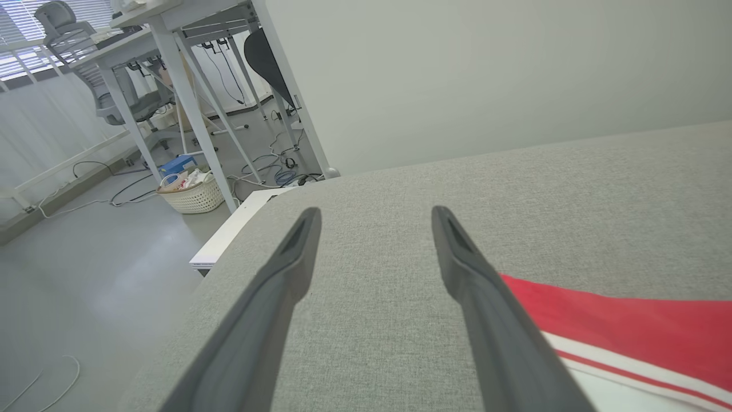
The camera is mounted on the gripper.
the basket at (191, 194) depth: 131.1 cm.
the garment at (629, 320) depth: 17.6 cm.
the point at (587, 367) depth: 16.4 cm.
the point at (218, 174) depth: 111.5 cm.
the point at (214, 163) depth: 109.1 cm.
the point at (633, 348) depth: 16.3 cm.
